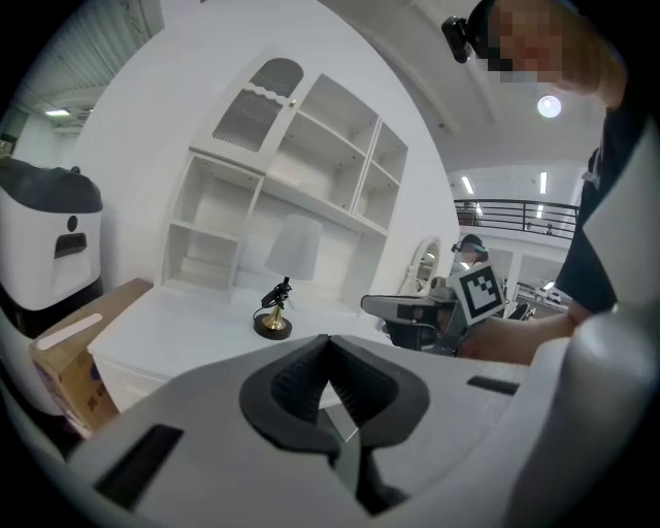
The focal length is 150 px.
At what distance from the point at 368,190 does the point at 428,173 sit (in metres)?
0.955

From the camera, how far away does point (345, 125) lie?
0.790 meters

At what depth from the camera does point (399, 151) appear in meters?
0.849

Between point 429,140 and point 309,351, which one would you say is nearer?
point 309,351

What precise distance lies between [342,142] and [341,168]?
21.8 cm

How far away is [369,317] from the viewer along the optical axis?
1.259m

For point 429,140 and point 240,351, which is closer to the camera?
point 240,351

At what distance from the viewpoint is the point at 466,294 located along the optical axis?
0.146 meters

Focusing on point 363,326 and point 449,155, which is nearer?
point 363,326

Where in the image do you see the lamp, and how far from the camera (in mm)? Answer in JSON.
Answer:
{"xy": [275, 310], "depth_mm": 476}

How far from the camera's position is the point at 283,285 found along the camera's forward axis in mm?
463

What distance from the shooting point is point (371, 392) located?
0.065 meters

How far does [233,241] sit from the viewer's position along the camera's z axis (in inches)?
27.16

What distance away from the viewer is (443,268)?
73.26 inches

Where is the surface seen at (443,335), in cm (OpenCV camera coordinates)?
(13.2, 8.5, 14.8)

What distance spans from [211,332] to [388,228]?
89.4 cm

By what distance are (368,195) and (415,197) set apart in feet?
2.002

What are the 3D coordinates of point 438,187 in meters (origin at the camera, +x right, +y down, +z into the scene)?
(1.252, -0.879, 1.483)
